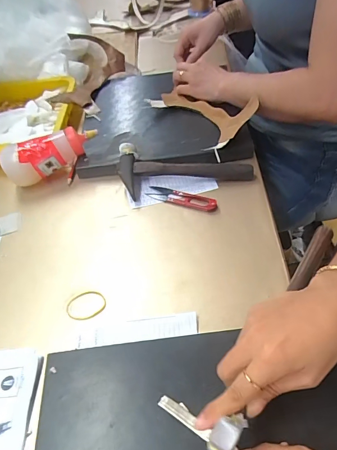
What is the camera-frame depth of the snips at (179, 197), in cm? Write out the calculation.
Opposite edges: (150, 191), (217, 207)
Real size across the view ≈ 10.9 cm
Size in pixels = √((217 - 150)² + (207 - 191)²) = 69 px
Focal length ≈ 340 px
Distance = focal length · real size / size in pixels = 340 · 10.9 / 69 = 53.7 cm
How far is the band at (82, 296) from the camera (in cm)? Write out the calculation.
Opposite edges: (66, 305), (106, 305)
Real size across the view ≈ 5.1 cm
Size in pixels = 106 - 66 = 40 px
Distance = focal length · real size / size in pixels = 340 · 5.1 / 40 = 43.3 cm
